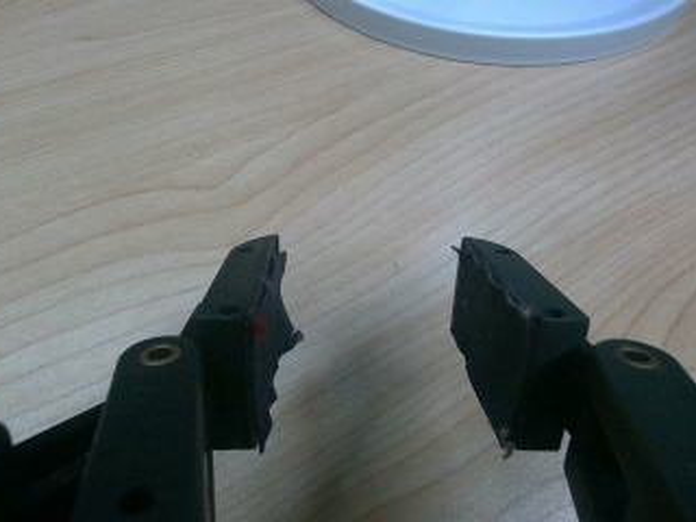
Q: Hey, which is nearer the camera, the spot at pixel (129, 240) or the spot at pixel (183, 90)?
A: The spot at pixel (129, 240)
Q: What depth would a depth sensor at the camera report for the spot at pixel (118, 333)? A rough figure will do.
A: 13 cm
Q: Which is at less depth: the spot at pixel (288, 207) or the spot at pixel (318, 386)?
A: The spot at pixel (318, 386)
